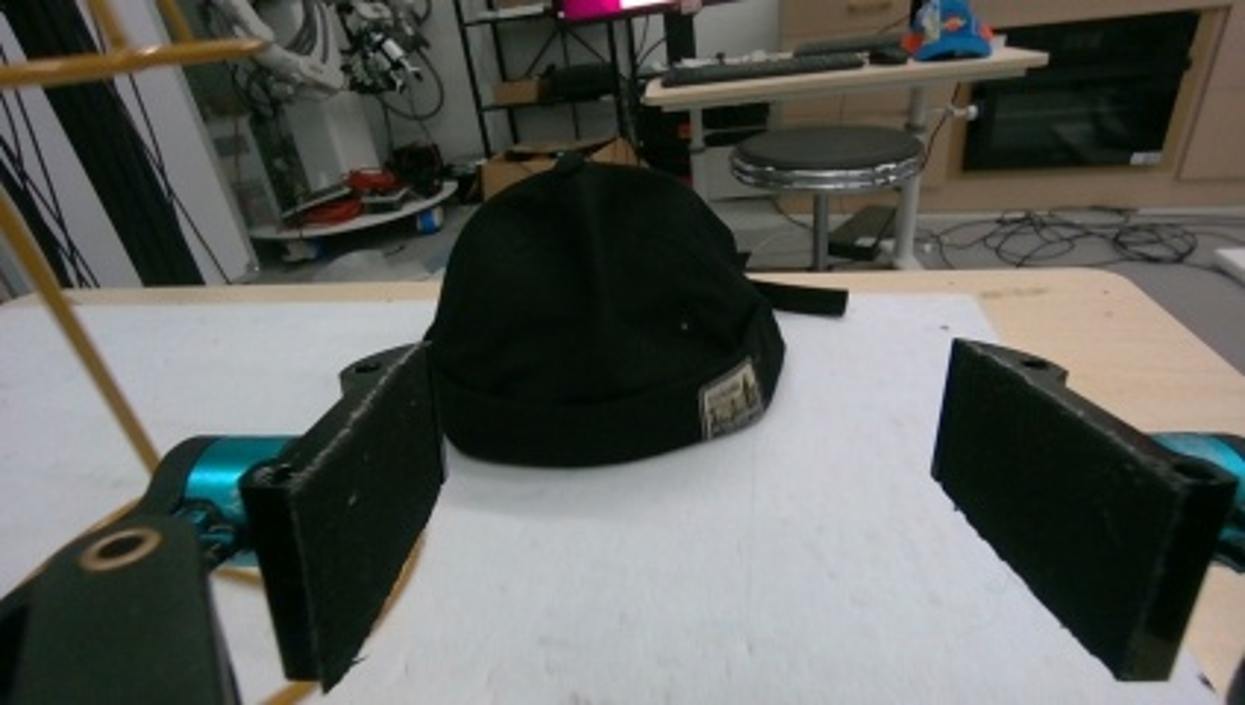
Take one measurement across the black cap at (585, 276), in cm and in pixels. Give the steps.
Physical size ≈ 14.3 cm
Opposite edges: (558, 165), (631, 459)
Size in the image = √((631 − 558)² + (459 − 165)²) = 303 px
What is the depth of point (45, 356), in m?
0.461
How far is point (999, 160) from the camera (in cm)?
229.4
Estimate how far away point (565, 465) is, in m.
0.278
